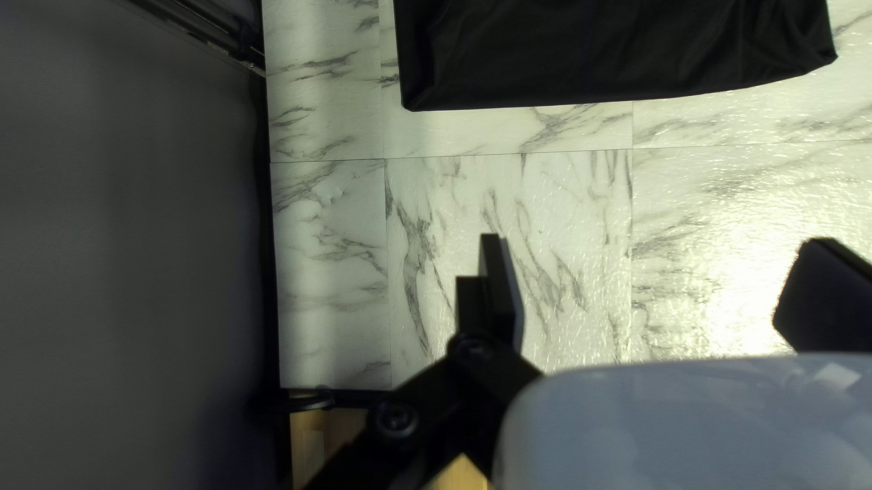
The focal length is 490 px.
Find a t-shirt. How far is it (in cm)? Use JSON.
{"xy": [599, 46], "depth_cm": 58.3}
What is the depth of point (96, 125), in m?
0.420
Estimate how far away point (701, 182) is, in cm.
58.3
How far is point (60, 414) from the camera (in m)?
0.392
